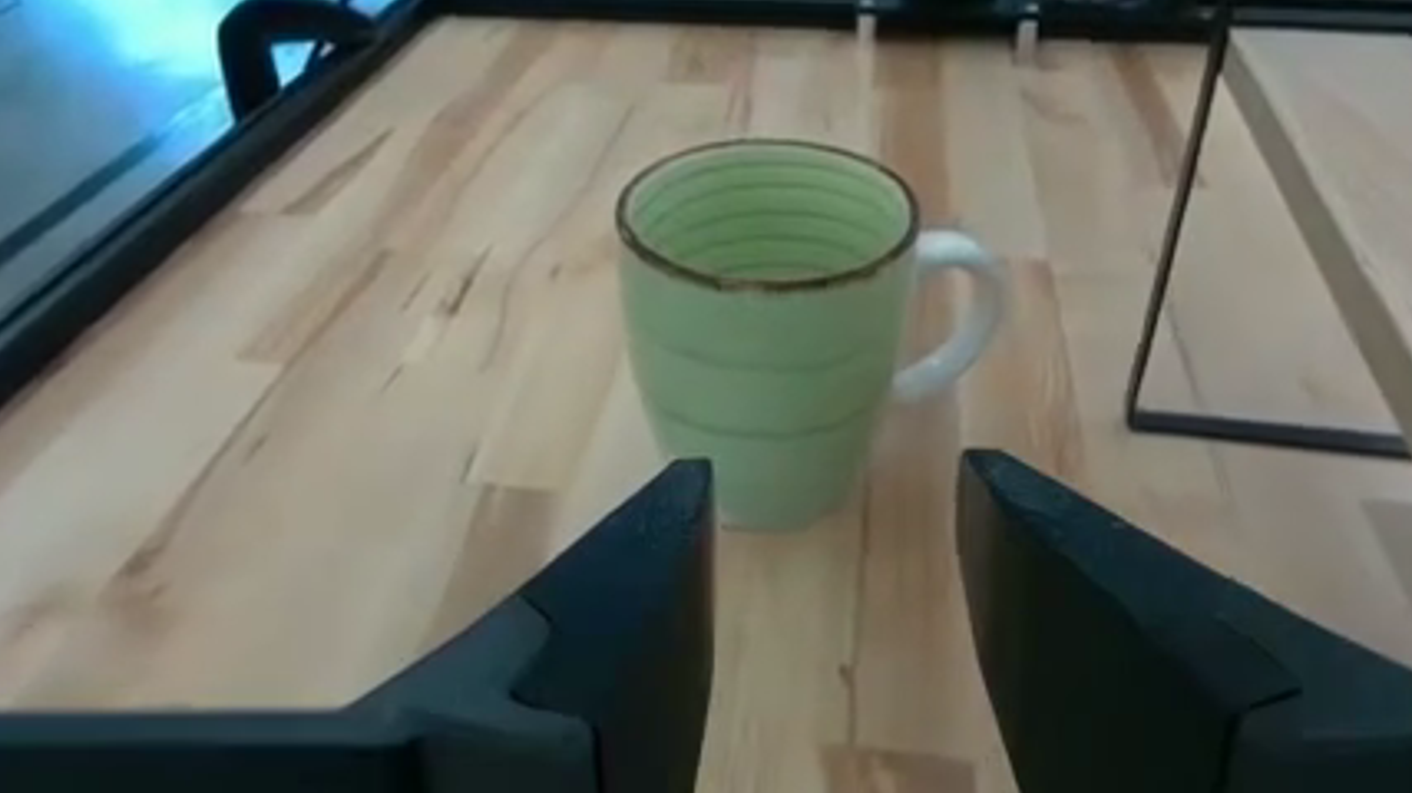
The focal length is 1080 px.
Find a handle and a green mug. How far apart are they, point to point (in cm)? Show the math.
Handle: at (954, 252), depth ≈ 33.5 cm
Green mug: at (775, 252), depth ≈ 34.4 cm
Gap across the image ≈ 5.5 cm
Depth gap = 34.4 − 33.5 = 0.9 cm
Distance = √(gap across the image² + depth gap²) = √(5.5² + 0.9²) = 5.6 cm
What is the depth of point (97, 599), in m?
0.325
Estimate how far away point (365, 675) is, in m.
0.302
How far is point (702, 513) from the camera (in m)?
0.092
